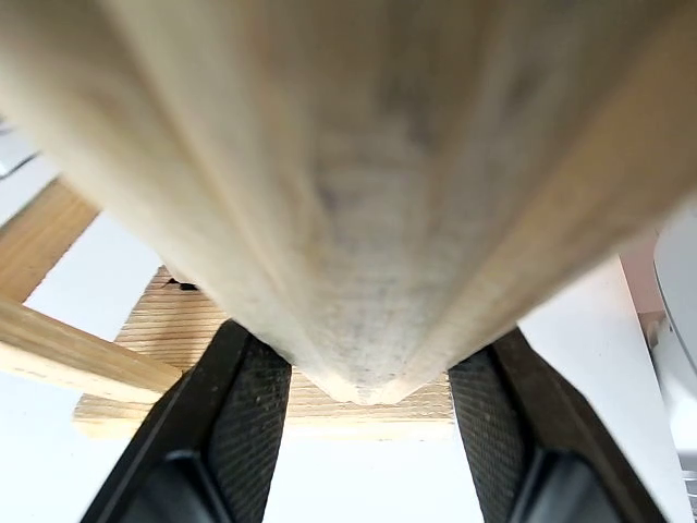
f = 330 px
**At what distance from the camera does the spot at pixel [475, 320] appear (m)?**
roughly 0.061 metres

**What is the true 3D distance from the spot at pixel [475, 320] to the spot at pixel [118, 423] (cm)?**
roughly 18.2 centimetres

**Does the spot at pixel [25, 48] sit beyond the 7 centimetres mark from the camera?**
no

